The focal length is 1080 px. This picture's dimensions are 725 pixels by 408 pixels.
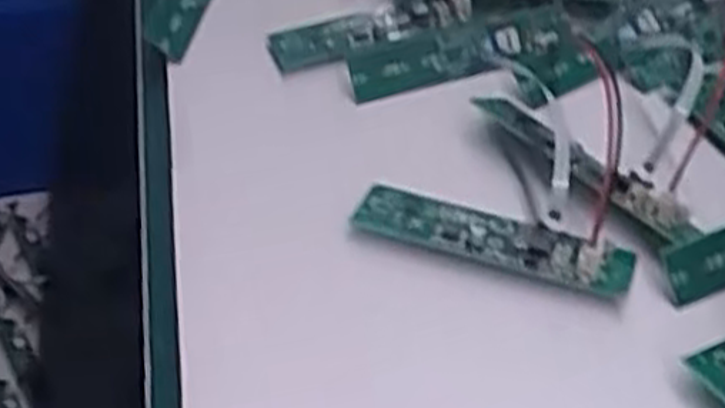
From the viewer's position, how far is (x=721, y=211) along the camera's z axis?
0.33 meters

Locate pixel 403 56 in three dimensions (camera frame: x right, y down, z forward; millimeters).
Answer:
(14, -53, 384)

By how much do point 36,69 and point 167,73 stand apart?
20.35 inches

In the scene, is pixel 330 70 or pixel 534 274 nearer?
pixel 534 274

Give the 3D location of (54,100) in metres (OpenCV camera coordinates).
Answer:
(-0.256, -0.086, 0.899)

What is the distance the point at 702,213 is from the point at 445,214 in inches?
3.10

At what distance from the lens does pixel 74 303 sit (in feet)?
2.60

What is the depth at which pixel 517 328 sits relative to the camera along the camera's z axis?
0.31 metres

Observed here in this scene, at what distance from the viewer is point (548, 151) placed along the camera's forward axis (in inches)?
12.99

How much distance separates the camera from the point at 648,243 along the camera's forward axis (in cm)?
32.0

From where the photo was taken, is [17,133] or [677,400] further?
[17,133]

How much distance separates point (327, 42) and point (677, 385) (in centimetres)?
18.1

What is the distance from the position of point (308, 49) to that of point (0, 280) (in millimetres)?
473

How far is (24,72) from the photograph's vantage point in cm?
86.1

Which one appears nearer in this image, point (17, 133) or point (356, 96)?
point (356, 96)

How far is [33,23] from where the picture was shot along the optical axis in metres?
0.80

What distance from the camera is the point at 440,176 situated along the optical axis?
369 mm

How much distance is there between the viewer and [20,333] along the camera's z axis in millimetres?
760

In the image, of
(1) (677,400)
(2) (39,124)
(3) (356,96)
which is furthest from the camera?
(2) (39,124)

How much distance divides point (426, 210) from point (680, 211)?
76 mm

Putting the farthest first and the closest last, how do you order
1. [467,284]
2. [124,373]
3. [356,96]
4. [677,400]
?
[124,373], [356,96], [467,284], [677,400]

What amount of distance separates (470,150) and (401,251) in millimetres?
59

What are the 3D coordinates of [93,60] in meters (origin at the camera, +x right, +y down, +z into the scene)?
(-0.212, -0.113, 0.851)
